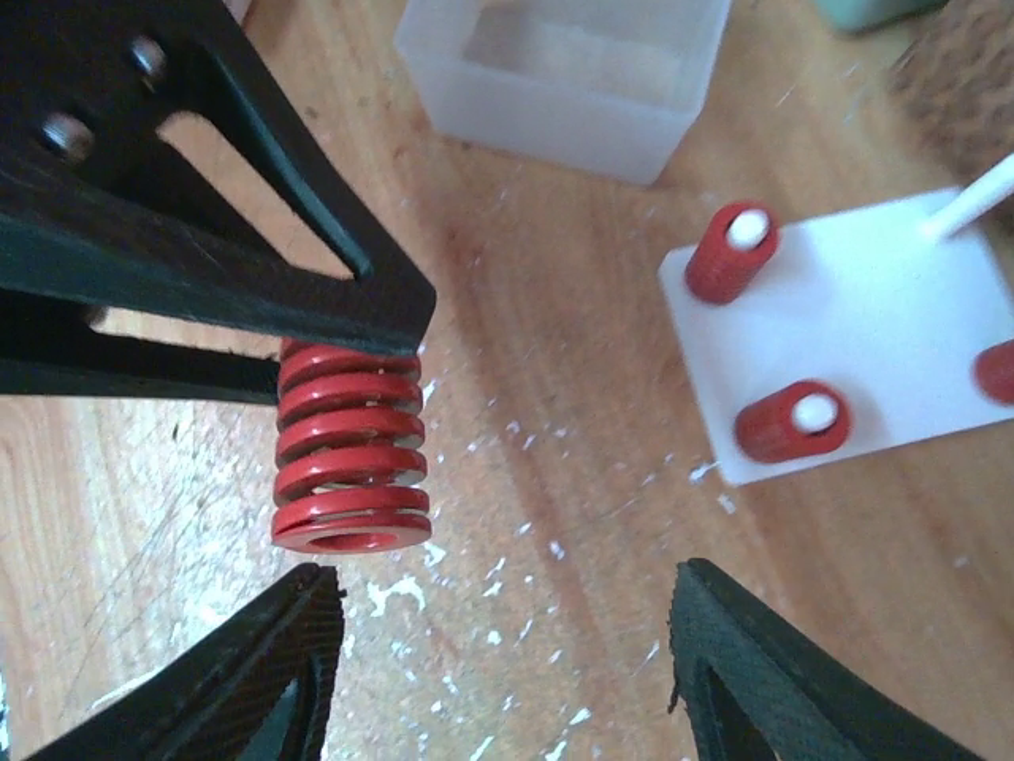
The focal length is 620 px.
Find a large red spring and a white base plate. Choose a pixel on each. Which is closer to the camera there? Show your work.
Large red spring: at (350, 428), depth ~ 11.0 cm
White base plate: at (864, 308), depth ~ 30.3 cm
Comparison: 11.0 < 30.3
Answer: large red spring
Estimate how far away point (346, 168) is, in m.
0.35
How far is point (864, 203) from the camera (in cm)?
33.2
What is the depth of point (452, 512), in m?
0.30
